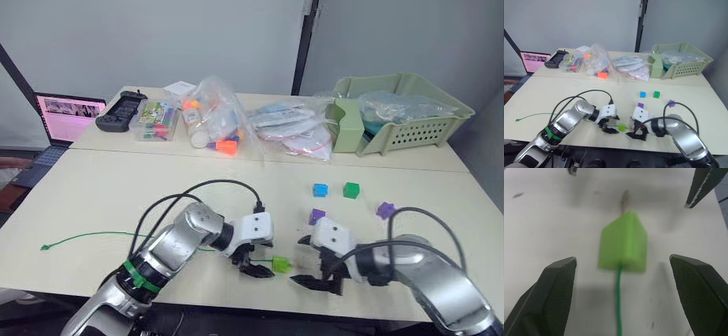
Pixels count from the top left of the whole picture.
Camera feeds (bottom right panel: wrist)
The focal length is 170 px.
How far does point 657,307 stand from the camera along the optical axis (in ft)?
0.349

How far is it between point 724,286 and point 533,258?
10.7cm

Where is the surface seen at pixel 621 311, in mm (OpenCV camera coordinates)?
(3, 36, 102)

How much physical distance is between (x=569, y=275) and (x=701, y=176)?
0.308 feet

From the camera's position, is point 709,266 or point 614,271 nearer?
point 709,266

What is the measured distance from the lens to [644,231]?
4.73 inches

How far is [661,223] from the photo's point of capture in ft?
0.434

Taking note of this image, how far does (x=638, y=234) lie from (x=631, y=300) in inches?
1.64

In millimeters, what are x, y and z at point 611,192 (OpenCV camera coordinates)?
(-4, -51, 139)

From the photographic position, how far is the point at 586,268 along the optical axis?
10.9cm

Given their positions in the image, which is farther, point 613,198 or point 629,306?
point 613,198

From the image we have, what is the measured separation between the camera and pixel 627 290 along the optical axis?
108mm

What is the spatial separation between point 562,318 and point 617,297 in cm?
3.9

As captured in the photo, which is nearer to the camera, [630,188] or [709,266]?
[709,266]

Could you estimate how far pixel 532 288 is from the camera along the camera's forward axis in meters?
0.064

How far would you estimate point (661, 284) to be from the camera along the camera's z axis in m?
0.112

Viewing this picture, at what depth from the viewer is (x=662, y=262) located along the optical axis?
4.65 inches
